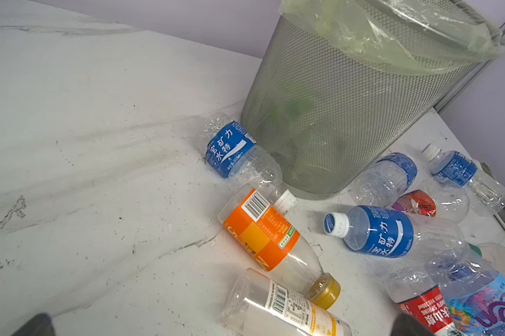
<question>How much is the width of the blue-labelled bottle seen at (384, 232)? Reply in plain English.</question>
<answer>About 5.9 cm across.</answer>
